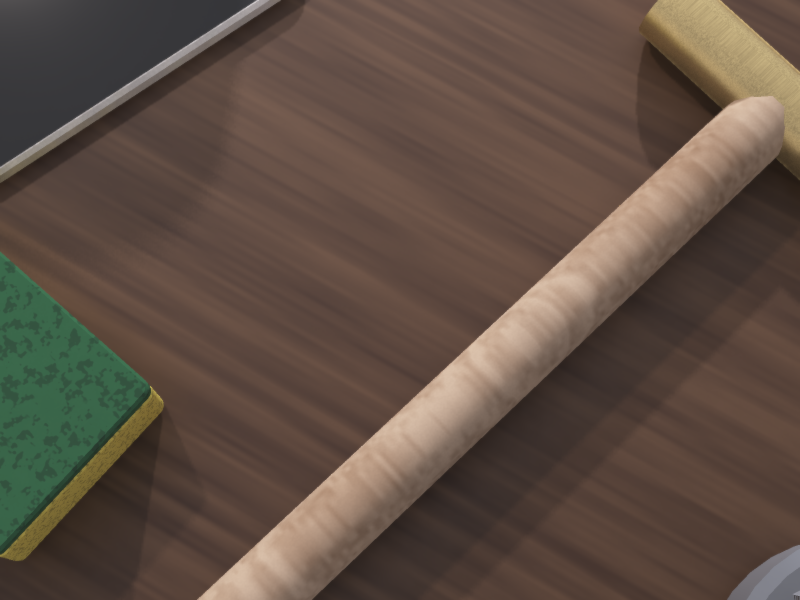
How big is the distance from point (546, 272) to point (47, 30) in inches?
7.86

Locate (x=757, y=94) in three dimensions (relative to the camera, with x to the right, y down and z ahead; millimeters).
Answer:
(123, -71, 451)

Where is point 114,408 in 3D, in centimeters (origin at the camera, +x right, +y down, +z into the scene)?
(-9.0, 3.4, 41.2)

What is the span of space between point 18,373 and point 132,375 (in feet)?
0.119

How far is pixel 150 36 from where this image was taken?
47.2 centimetres

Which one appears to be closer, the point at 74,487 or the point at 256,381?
the point at 74,487

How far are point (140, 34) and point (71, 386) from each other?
13.7 cm

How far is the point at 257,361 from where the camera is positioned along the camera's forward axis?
0.449 m

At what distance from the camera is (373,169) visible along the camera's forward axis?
0.468m

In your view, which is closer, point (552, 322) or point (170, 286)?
point (552, 322)

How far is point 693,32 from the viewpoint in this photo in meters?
0.456

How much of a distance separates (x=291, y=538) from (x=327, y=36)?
0.613ft

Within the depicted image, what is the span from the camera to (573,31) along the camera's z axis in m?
0.483

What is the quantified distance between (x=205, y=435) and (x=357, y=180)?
0.105 m

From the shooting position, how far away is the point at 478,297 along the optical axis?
456 mm

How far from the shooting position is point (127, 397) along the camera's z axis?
41.3 cm

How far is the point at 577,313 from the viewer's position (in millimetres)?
430

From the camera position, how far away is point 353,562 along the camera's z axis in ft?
1.416

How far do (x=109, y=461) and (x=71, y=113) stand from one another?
12.6cm

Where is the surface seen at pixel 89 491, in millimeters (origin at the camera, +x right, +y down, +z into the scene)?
(-104, 64, 437)
